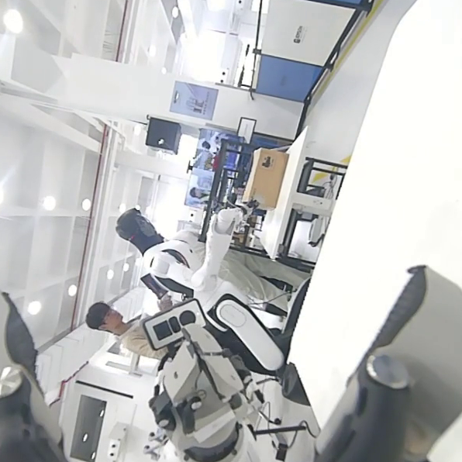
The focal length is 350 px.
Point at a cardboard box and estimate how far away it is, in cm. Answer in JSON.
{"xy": [267, 171], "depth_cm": 169.8}
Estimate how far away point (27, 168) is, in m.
3.84
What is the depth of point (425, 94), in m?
0.38
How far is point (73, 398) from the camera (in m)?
4.94
